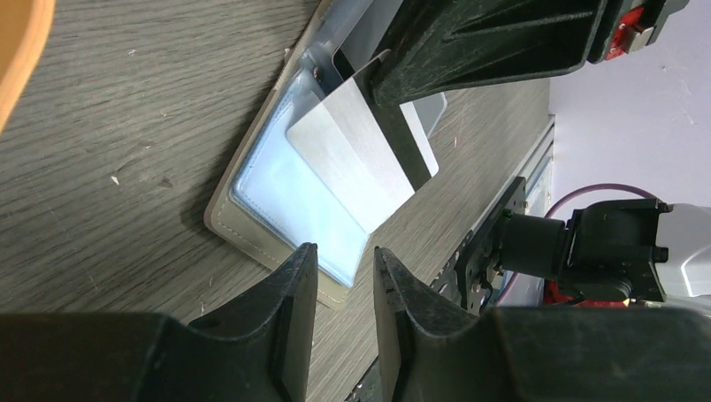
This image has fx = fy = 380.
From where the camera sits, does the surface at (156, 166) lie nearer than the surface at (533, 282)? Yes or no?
yes
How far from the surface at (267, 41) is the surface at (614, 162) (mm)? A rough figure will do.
637
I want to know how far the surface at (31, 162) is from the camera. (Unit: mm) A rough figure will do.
92
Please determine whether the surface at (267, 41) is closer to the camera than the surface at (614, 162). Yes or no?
yes
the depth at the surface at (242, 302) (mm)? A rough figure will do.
88
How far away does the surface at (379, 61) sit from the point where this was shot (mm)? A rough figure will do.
153
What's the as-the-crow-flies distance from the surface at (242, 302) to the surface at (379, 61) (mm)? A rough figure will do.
109
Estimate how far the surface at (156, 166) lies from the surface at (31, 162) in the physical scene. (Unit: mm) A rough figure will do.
31
